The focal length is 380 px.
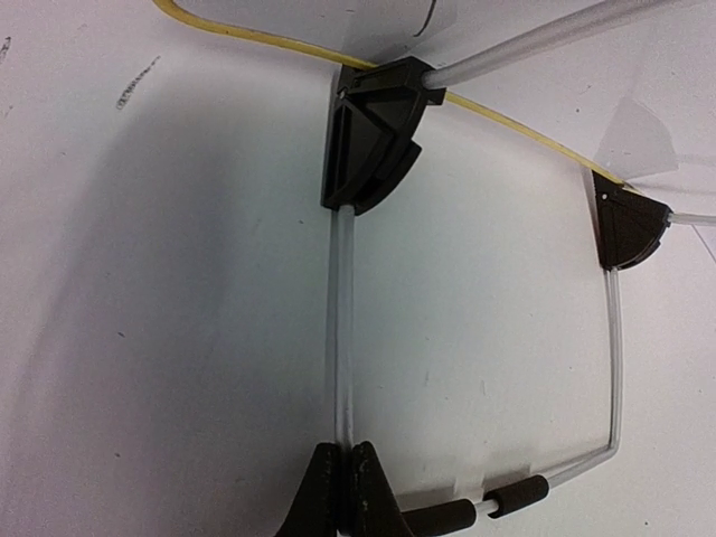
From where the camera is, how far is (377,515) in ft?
0.200

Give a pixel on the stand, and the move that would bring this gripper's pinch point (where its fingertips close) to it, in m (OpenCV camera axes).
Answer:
[344, 313], offset (-0.002, -0.037, 0.015)

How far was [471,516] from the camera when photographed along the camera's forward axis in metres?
0.094

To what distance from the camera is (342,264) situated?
0.112 metres

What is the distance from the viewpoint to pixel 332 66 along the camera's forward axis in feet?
0.446

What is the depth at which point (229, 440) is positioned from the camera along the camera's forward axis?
8.8 cm

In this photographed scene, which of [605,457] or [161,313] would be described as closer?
[161,313]

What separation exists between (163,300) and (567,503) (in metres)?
0.177

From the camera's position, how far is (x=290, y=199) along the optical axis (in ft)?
0.373

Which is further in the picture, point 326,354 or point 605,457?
point 605,457

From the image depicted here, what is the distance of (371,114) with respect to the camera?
0.335 ft

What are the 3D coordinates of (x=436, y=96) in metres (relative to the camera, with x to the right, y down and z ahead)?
(0.023, -0.042, 0.090)

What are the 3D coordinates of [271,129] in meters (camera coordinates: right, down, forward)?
(-0.025, -0.043, 0.118)

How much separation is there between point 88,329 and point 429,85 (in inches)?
4.19

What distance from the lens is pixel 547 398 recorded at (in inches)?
5.26

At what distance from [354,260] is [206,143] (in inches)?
2.30

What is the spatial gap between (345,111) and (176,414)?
10.1 centimetres
